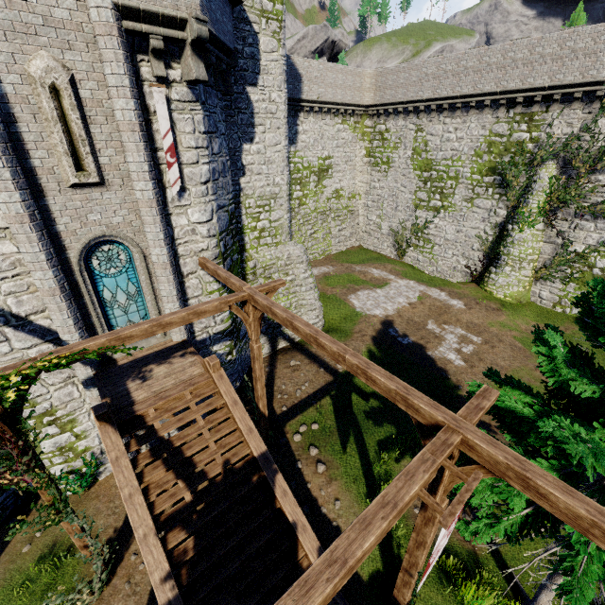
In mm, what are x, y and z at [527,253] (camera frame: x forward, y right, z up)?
(21328, 15896, 3432)

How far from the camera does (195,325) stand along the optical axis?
39.2 feet

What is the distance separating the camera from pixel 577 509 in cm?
351

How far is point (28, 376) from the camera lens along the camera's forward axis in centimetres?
598

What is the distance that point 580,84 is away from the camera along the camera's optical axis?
56.4 feet

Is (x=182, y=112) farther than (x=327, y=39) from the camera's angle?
No

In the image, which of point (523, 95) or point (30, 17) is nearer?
point (30, 17)

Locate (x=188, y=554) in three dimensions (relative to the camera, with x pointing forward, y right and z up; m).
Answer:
(6.76, -2.55, -5.63)

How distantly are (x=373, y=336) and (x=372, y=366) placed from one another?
1382 centimetres

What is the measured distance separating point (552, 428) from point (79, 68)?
1216 cm

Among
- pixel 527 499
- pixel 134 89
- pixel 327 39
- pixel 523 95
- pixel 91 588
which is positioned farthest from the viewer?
pixel 327 39

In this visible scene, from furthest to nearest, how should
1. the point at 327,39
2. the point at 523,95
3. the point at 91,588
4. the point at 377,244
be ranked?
the point at 327,39
the point at 377,244
the point at 523,95
the point at 91,588

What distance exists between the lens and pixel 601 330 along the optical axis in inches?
203

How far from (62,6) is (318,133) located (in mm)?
21883

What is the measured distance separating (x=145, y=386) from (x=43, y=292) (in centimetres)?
370

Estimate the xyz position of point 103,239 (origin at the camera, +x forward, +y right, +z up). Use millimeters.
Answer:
(8891, -5848, 1848)

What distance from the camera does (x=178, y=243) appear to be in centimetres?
1036

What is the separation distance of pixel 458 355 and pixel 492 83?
1830 centimetres

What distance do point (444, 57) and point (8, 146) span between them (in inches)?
1053

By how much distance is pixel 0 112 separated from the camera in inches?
267

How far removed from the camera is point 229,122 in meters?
13.2

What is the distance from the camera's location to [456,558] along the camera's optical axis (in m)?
8.30

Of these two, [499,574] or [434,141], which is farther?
[434,141]
